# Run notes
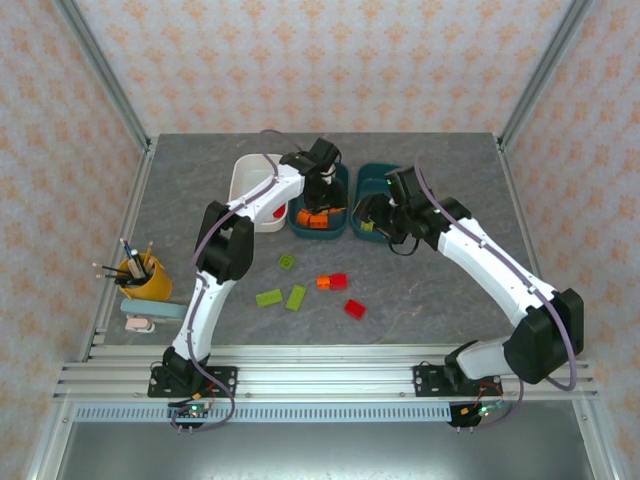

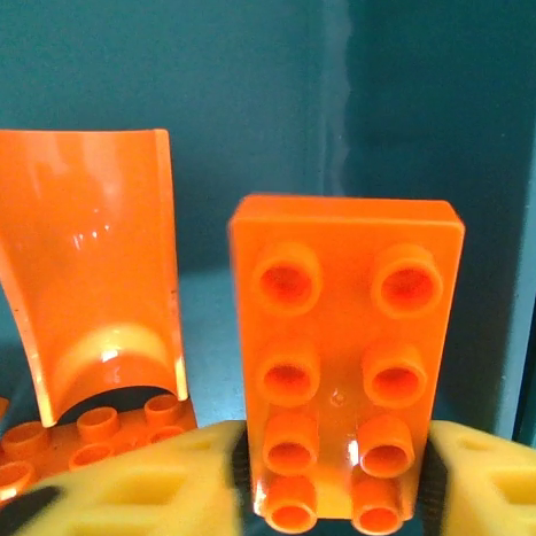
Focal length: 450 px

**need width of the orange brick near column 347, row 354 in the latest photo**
3.2 centimetres

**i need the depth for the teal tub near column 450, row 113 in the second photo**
9.8 centimetres

